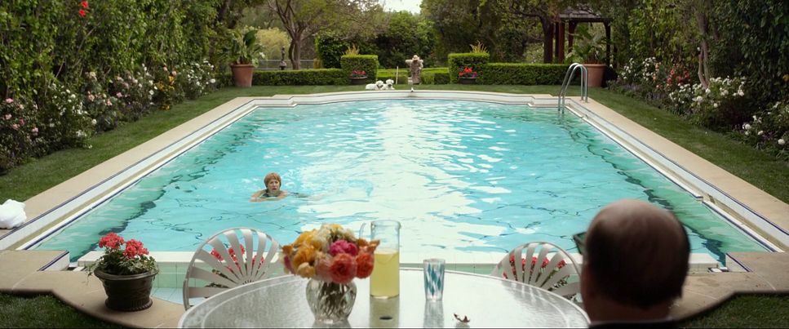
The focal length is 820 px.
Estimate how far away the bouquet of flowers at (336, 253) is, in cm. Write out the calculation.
Endpoints: (282, 246), (374, 263)
True size ≈ 33.3 cm
Size in pixels = √((374 − 282)² + (263 − 246)²) = 94 px
Depth = focal length × true size / size in pixels = 820 × 33.3 / 94 = 290.5 cm
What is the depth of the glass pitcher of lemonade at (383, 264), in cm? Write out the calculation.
Endpoints: (380, 219), (380, 298)
True size ≈ 31.5 cm
Size in pixels = 298 − 219 = 79 px
Depth = focal length × true size / size in pixels = 820 × 31.5 / 79 = 327.0 cm
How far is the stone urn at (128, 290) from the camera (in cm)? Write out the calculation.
Endpoints: (93, 273), (155, 275)
True size ≈ 37.6 cm
Size in pixels = √((155 − 93)² + (275 − 273)²) = 62 px
Depth = focal length × true size / size in pixels = 820 × 37.6 / 62 = 497.3 cm
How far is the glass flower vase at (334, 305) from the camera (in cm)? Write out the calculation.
Endpoints: (306, 297), (356, 297)
True size ≈ 18.4 cm
Size in pixels = 356 − 306 = 50 px
Depth = focal length × true size / size in pixels = 820 × 18.4 / 50 = 301.8 cm
